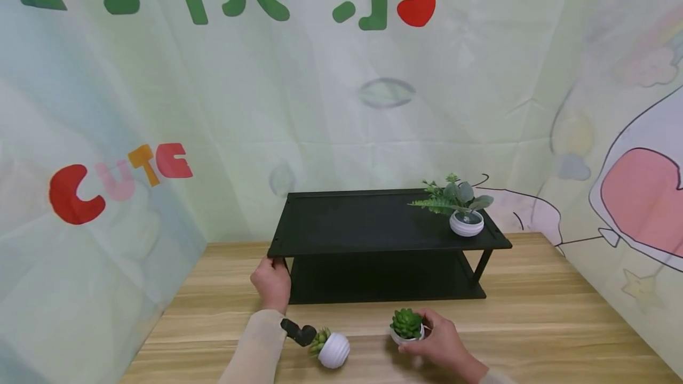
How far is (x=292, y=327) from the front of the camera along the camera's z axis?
1.377 ft

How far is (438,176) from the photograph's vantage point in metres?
0.65

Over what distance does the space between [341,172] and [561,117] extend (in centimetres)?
51.9

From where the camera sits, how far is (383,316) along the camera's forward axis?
56.5 centimetres

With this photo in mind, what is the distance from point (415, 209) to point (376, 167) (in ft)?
0.47

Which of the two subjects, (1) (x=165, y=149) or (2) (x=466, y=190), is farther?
(1) (x=165, y=149)

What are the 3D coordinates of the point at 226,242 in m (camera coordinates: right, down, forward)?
(-0.356, 0.159, 0.741)

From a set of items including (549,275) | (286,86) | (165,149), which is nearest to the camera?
(286,86)

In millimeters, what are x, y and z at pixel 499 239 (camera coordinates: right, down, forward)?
(293, 104, 518)

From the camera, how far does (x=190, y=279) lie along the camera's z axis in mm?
657

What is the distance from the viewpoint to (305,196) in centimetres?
64.7

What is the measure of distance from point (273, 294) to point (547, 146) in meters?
0.71

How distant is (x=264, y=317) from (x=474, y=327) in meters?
0.42

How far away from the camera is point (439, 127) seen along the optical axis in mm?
580

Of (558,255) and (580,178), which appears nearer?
(580,178)

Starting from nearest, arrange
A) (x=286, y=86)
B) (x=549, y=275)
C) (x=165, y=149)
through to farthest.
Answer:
(x=286, y=86) < (x=165, y=149) < (x=549, y=275)

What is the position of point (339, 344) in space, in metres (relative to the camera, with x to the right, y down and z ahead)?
(-0.023, 0.304, 0.468)

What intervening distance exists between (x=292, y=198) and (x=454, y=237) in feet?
1.25

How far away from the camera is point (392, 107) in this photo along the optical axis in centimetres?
55.5

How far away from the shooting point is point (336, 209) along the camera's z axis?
61.2 centimetres

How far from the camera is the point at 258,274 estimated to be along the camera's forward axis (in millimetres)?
463

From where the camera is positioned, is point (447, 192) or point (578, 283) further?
point (578, 283)

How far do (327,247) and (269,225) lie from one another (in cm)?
26.6
